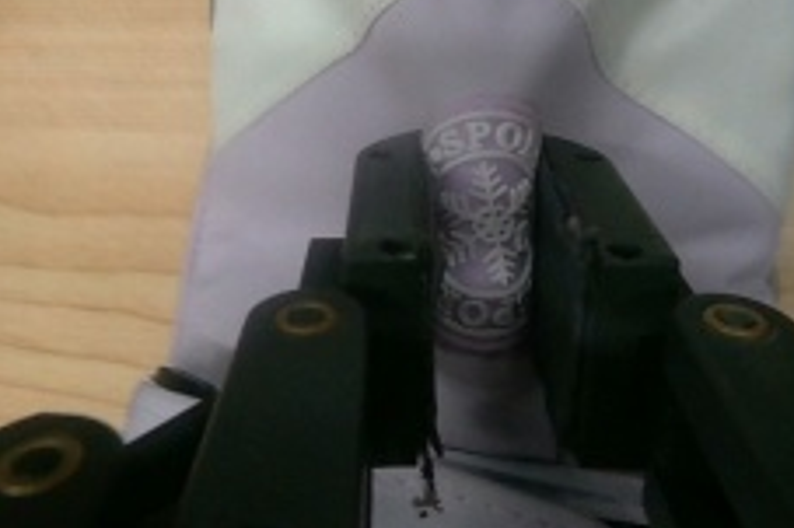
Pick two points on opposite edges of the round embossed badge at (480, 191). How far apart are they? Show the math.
Actual size ≈ 3.2 cm
Edge pixels: (480, 99), (480, 351)
Size in the image = 351 − 99 = 252 px
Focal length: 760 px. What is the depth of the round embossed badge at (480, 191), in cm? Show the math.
Distance = focal length × actual size / size in the image = 760 × 3.2 / 252 = 9.7 cm
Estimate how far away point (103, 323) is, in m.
0.154
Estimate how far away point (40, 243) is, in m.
0.162
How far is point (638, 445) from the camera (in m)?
0.076
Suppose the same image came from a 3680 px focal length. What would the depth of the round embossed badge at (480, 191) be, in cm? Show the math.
Distance = focal length × actual size / size in the image = 3680 × 3.2 / 252 = 46.7 cm
